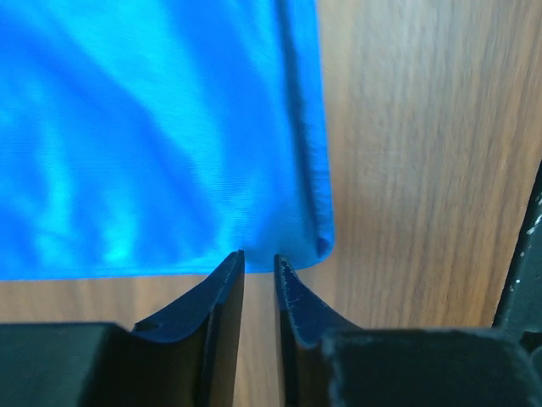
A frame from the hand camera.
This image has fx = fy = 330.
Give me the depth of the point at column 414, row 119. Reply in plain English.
Somewhere near 5.5 inches.

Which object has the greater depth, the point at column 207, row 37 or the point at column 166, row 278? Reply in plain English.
The point at column 166, row 278 sits farther back.

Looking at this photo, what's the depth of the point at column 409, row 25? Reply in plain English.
It's about 5.1 inches away.

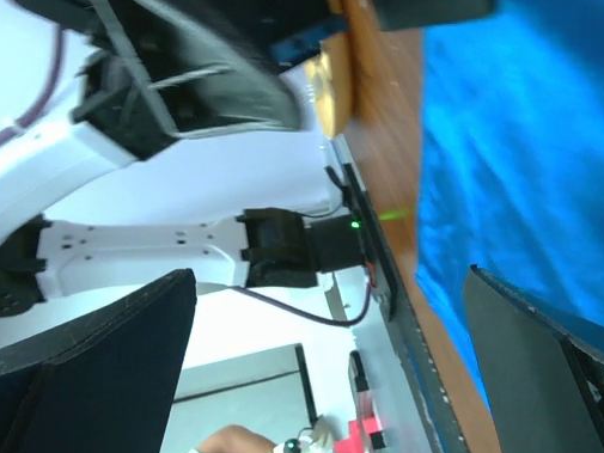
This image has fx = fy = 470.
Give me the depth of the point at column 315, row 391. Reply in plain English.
Somewhere near 99.4 inches.

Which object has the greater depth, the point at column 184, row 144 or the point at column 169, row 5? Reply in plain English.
The point at column 184, row 144 sits farther back.

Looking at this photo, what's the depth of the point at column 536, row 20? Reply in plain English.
It's about 5.9 inches away.

